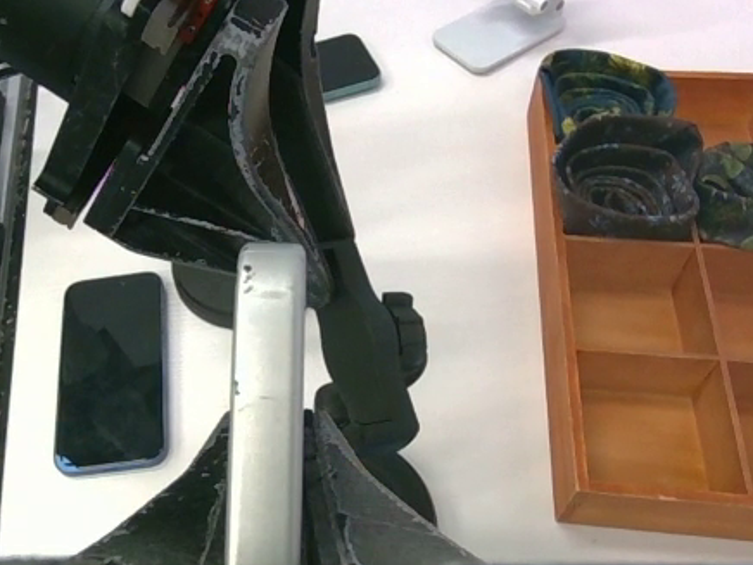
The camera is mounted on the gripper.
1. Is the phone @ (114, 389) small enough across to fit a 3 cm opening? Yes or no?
no
